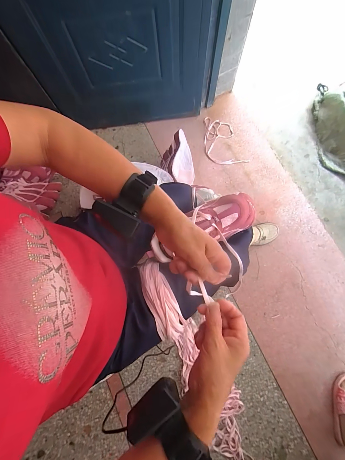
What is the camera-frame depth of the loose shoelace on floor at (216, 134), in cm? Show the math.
Edge pixels: (206, 117), (230, 164)
Actual span across the view ≈ 25.5 cm
Span in pixels = √((230 - 206)² + (164 - 117)²) = 53 px
Focal length ≈ 210 px
Distance from the camera = focal length × actual span / span in pixels = 210 × 25.5 / 53 = 101.0 cm
